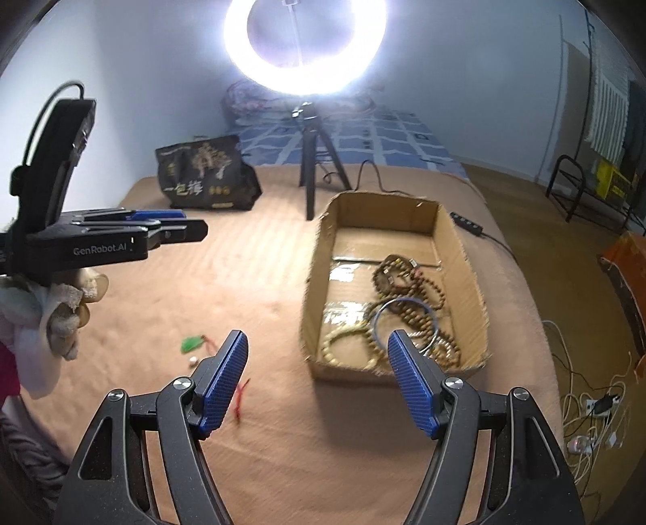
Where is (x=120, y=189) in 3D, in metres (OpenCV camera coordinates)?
(-0.604, -0.243, 0.557)

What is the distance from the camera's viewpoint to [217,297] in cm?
31.2

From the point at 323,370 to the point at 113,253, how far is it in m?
0.178

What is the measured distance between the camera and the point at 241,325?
0.280m

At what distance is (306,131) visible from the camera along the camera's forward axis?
0.374m

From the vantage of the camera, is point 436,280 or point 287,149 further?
point 287,149

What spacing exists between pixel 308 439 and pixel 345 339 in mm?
112

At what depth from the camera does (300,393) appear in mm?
222

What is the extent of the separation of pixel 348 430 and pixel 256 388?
0.328 ft

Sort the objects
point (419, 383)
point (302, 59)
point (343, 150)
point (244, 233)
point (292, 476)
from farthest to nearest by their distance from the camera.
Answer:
point (343, 150), point (244, 233), point (302, 59), point (292, 476), point (419, 383)

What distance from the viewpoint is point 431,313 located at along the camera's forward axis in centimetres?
24.5

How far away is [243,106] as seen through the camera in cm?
96.8

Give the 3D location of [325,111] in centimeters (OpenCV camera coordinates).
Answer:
(3.7, -72.5, 98.3)

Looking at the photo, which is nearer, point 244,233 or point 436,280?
point 436,280

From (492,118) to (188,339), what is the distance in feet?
6.336

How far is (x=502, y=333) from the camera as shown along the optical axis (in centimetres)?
24.4

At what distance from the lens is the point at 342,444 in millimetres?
184
